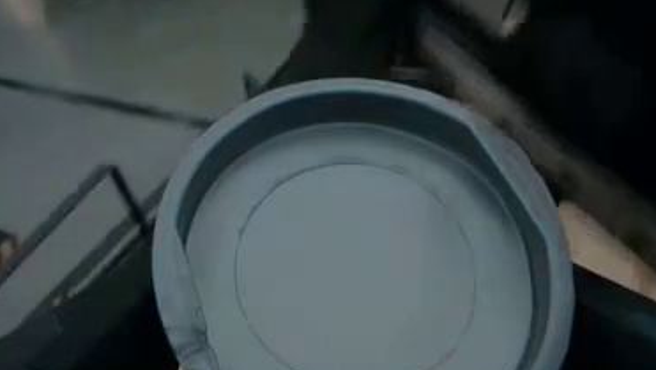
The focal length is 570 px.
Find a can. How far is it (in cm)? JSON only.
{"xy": [361, 278], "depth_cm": 9.7}
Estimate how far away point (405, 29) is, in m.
0.161
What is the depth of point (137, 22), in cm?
334.7
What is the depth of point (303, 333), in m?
0.093
